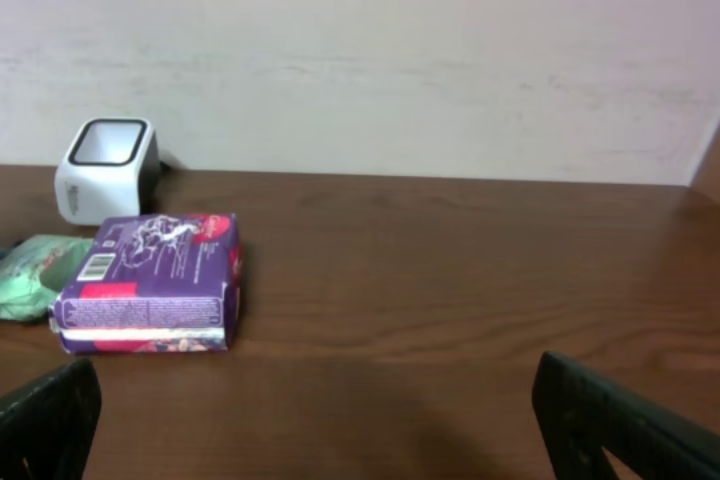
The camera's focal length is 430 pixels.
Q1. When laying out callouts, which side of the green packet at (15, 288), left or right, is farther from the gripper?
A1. left

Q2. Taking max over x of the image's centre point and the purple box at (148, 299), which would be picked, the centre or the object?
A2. the centre

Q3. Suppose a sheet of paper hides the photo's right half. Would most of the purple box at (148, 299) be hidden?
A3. no

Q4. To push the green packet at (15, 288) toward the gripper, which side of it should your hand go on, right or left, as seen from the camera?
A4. left

